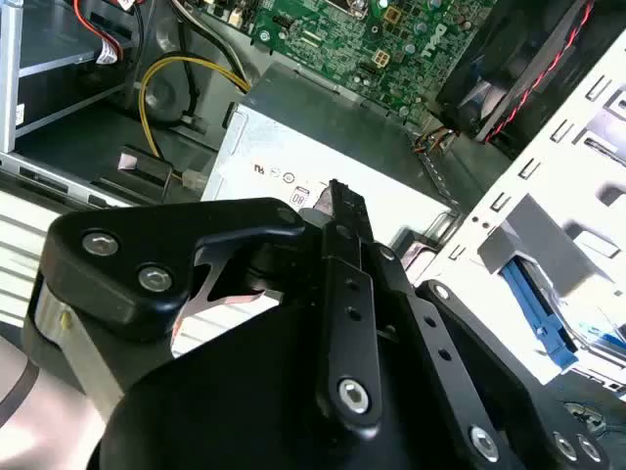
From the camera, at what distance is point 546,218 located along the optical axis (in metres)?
0.329

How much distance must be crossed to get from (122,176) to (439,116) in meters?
0.208

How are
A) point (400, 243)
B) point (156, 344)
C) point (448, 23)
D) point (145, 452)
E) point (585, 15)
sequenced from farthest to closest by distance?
point (448, 23) → point (400, 243) → point (585, 15) → point (156, 344) → point (145, 452)

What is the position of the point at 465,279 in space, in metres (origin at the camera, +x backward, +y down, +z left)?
(-0.448, 0.055, -0.178)

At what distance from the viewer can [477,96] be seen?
237 mm

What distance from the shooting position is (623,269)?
0.431 metres

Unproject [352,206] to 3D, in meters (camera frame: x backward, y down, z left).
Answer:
(-0.153, -0.010, -0.016)

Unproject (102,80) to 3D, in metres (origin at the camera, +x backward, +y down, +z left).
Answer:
(-0.292, -0.115, 0.159)

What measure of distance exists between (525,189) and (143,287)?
194mm

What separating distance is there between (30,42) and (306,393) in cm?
26.8

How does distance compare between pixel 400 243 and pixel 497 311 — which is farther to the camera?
pixel 497 311

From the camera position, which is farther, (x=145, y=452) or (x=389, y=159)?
(x=389, y=159)

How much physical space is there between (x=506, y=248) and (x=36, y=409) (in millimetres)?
502

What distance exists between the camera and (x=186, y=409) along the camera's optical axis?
0.193 feet

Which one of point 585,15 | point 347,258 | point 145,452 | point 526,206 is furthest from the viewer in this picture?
point 526,206

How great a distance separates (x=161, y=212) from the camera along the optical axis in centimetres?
9.4

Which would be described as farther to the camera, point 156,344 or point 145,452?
point 156,344

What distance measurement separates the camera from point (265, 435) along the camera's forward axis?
0.061 metres

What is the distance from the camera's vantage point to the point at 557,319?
307 millimetres

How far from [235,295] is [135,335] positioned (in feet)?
0.144

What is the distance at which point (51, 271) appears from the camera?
0.242ft

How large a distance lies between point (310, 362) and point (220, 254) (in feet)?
0.130

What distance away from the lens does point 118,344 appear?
0.072 meters
